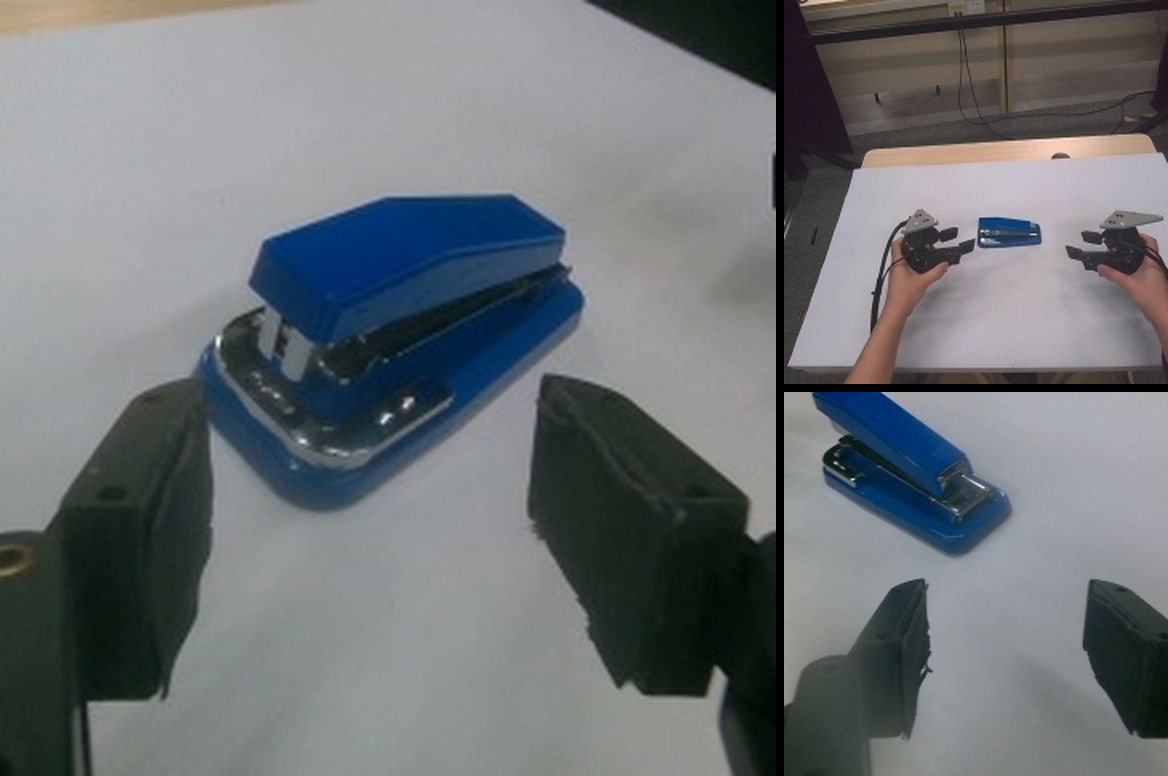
Operator: Camera-wise, point <761, 668> or point <447, 251>, which is closer? Reply in plain English.
Robot: Point <761, 668> is closest.
Operator: How far apart, point to point, are point <221, 289> and the stapler seen at <396, 347>? Reply in plain English.
Robot: approx 6.8 centimetres
Operator: Judging from the image, how far is point <447, 251> from point <490, 341>? Reply in plain English.
Robot: 5.3 centimetres
Operator: How far off is the stapler seen at <396, 347> from whoever took this picture? Reply in plain English.
Robot: Roughly 18.2 centimetres from the viewpoint.
Operator: How much farther into the scene does point <221, 289> lie than point <360, 344>? Reply in plain English.
Robot: I'd say 4.1 centimetres.
Operator: For this image, determine the depth of point <121, 257>. Reply in plain English.
Robot: 21.4 centimetres.
